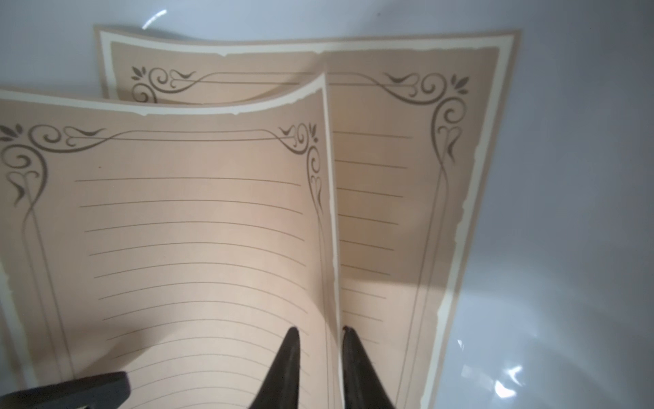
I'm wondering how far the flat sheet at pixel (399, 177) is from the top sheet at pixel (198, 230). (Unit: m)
0.105 m.
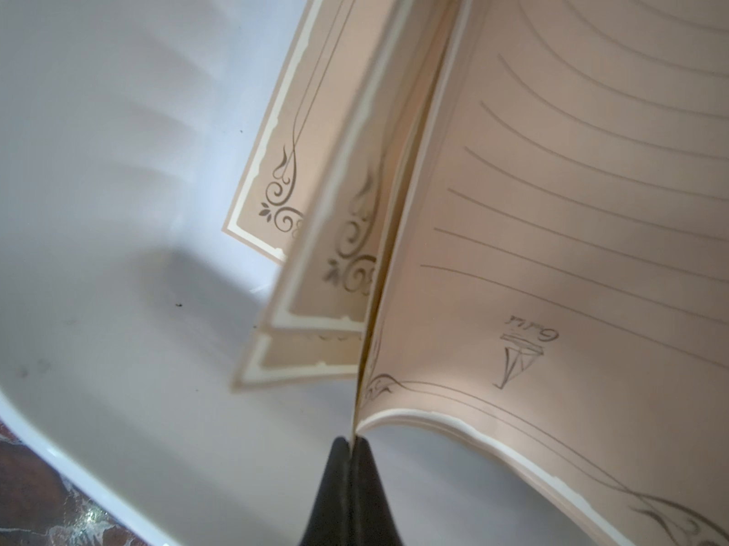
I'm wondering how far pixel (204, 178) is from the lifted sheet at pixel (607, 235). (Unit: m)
0.168 m.
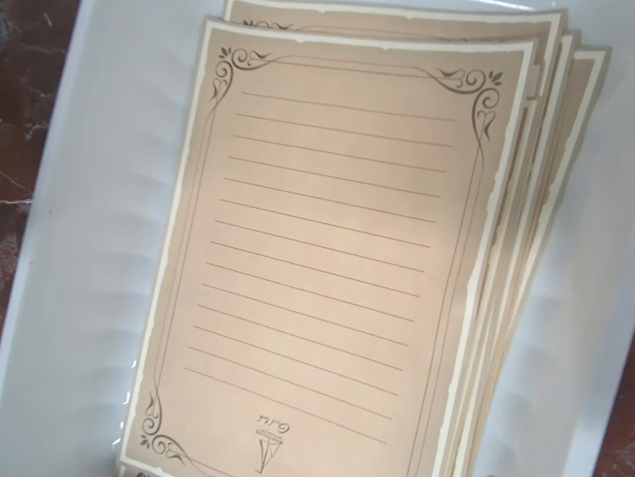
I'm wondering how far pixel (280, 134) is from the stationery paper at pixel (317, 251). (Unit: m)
0.066 m.
